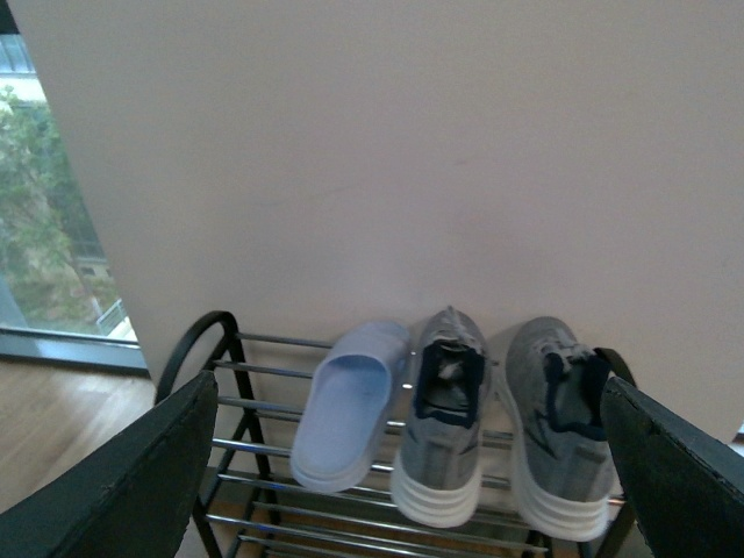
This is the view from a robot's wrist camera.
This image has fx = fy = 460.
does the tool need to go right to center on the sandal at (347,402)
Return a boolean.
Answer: False
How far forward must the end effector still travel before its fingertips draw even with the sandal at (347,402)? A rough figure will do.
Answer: 12 inches forward.
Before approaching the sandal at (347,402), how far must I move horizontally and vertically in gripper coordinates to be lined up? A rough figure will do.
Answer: 1 inch left, 12 inches down.
